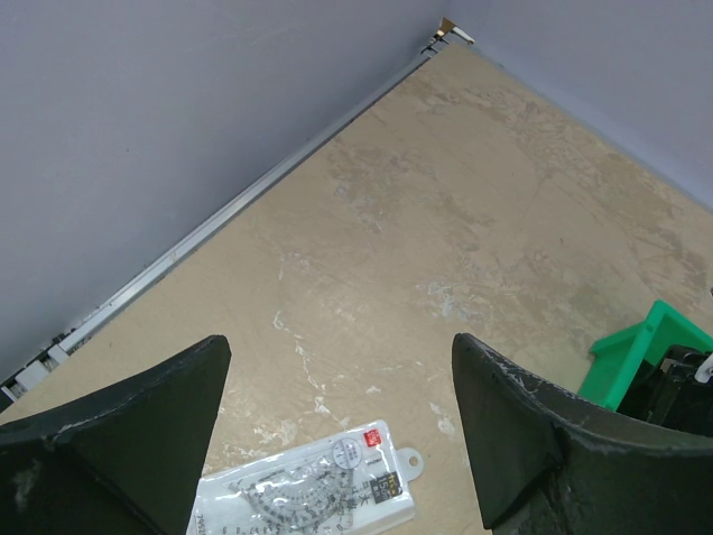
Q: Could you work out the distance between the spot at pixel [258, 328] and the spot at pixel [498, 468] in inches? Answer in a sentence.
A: Measured in 3D, the distance from the spot at pixel [258, 328] to the spot at pixel [498, 468] is 13.0 inches.
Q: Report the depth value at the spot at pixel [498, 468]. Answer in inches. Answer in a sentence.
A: The photo places the spot at pixel [498, 468] at a depth of 3.9 inches.
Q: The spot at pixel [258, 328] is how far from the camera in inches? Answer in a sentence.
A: Measured from the camera, the spot at pixel [258, 328] is 16.0 inches away.
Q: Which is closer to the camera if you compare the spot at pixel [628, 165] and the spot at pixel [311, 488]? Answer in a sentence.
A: Out of the spot at pixel [628, 165] and the spot at pixel [311, 488], closest to the camera is the spot at pixel [311, 488].
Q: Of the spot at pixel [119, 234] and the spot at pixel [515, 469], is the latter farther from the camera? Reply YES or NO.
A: NO
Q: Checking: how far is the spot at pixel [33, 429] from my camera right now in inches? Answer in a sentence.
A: The scene depth at the spot at pixel [33, 429] is 2.8 inches.
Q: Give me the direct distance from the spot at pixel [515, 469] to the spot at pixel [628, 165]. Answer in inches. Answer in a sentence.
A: From the spot at pixel [515, 469] to the spot at pixel [628, 165] it is 23.9 inches.
